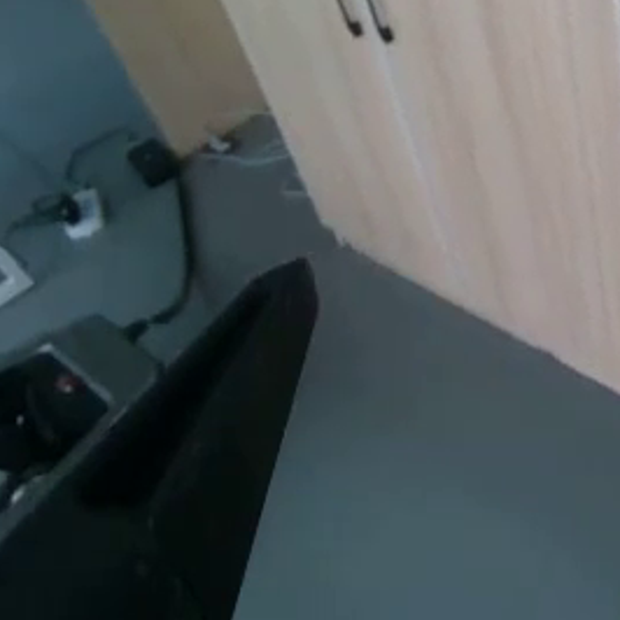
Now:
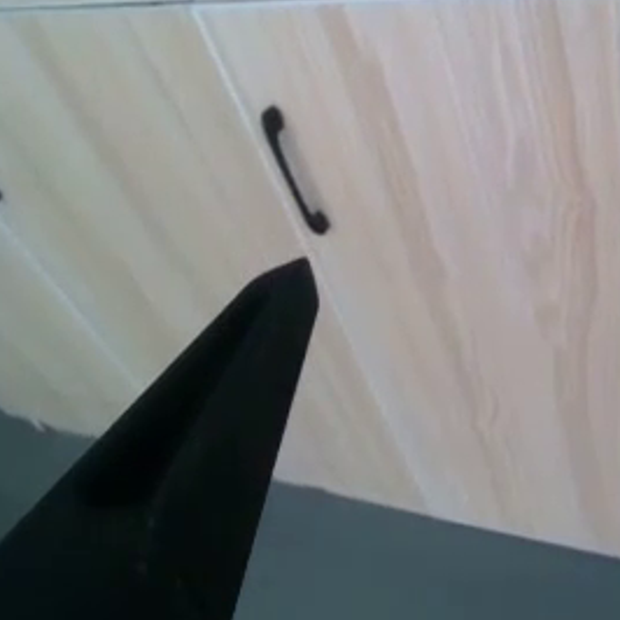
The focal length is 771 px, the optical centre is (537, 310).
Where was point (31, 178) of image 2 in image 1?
[423, 28]
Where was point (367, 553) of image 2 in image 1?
[578, 418]
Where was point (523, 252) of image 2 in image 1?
out of view
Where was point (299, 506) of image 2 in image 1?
[533, 368]
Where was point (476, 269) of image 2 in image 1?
out of view
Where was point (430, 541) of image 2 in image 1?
out of view
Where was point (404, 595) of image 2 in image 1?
[602, 461]
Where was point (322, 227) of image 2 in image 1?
out of view
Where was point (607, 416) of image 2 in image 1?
out of view
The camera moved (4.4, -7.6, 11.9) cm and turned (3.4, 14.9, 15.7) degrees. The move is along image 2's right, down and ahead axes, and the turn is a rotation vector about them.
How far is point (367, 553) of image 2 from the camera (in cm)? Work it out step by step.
Match in image 1: (578, 418)
Lens distortion: small
With the camera's turn undone = (578, 418) rotated by (-3.4, -14.9, -15.7) degrees = (412, 479)
Disparity in y = 479 - 553 = -74 px
Pixels from centre = 479 - 310 = 169 px
Depth = (focal length * move down - pixels from centre * move ahead) / disparity = (771 * (-7.6) - 169 * 11.9) / (-74) = (-5859.6 - 2011.1) / (-74) = -7870.7 / (-74) = 106.4 cm
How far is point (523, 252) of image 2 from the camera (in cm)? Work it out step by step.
Match in image 1: out of view, so can't triangulate
Depth ~ 61.4 cm
